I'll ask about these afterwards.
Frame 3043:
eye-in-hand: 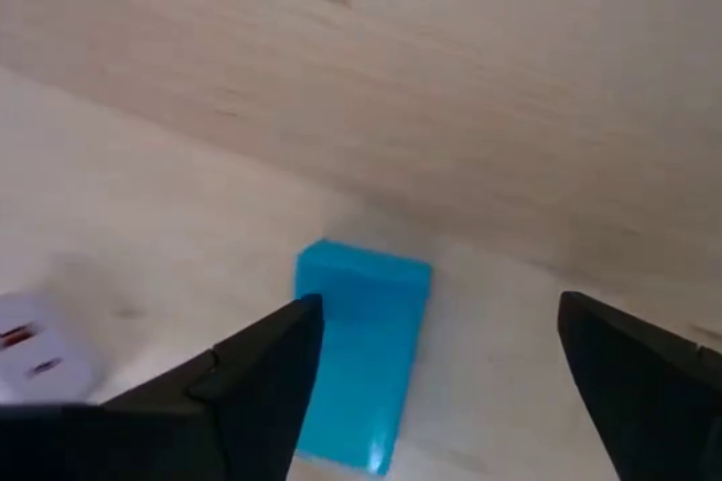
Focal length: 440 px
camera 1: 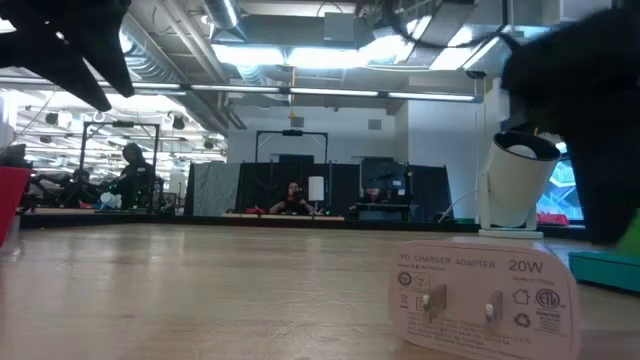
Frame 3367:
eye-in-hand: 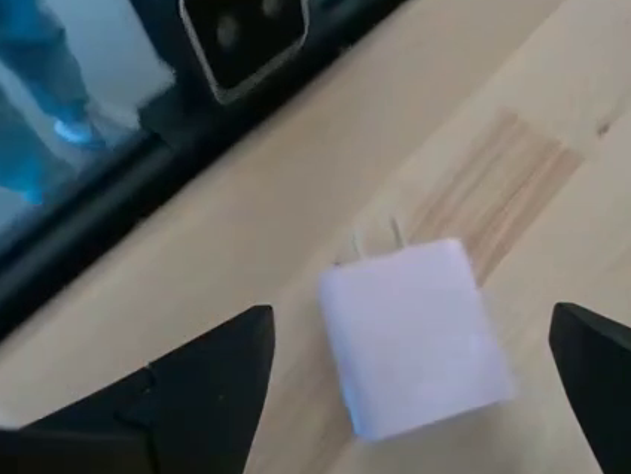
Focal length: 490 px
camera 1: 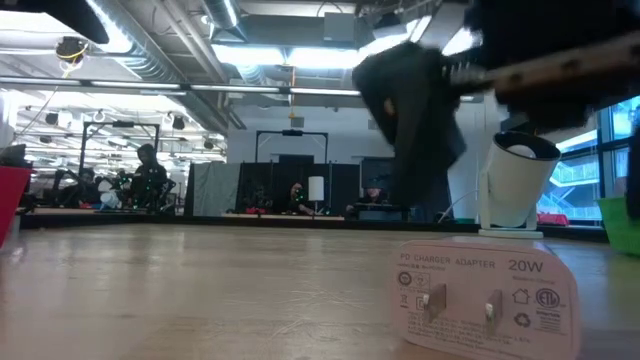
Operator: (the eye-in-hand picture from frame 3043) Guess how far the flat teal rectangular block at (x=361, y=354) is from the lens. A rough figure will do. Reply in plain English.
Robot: The flat teal rectangular block at (x=361, y=354) sits about 11 cm away.
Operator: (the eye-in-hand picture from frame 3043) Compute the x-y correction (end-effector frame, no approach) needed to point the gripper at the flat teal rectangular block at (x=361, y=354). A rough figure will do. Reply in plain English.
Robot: Correction is 2 cm left and 1 cm down.
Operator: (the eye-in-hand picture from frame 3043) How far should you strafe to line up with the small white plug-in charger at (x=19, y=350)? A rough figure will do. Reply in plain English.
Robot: Roughly 13 cm left.
